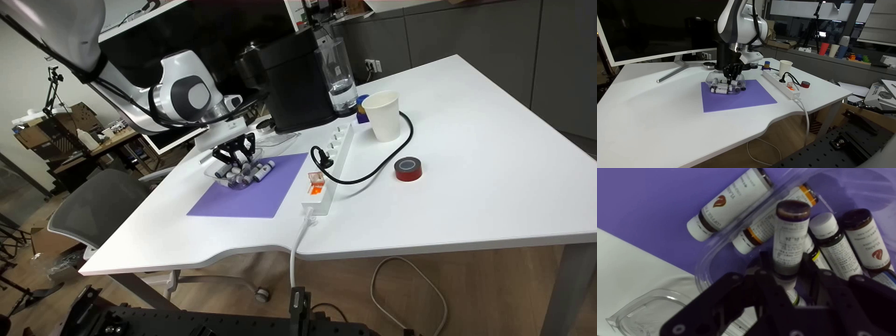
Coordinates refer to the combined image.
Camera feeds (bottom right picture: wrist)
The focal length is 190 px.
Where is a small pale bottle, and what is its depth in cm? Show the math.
Position in the image: (791, 239)
Edge pixels: (773, 243), (802, 246)
Span in pixels = √((802 − 773)² + (246 − 243)²) = 29 px
True span ≈ 2.2 cm
Distance from the camera = focal length × true span / span in pixels = 190 × 2.2 / 29 = 14.4 cm
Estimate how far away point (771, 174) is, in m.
0.160
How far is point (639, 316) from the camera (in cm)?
23.8
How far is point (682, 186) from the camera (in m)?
0.163
